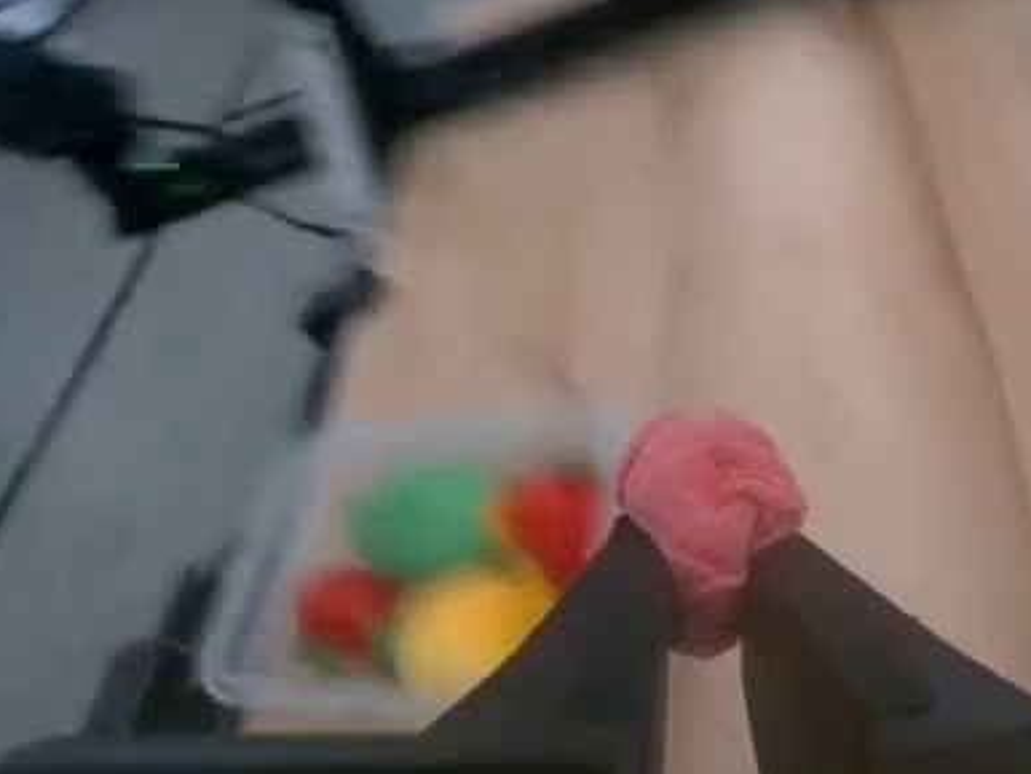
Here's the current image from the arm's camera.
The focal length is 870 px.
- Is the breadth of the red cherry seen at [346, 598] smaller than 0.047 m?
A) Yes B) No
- A
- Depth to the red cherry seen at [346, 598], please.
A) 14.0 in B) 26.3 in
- A
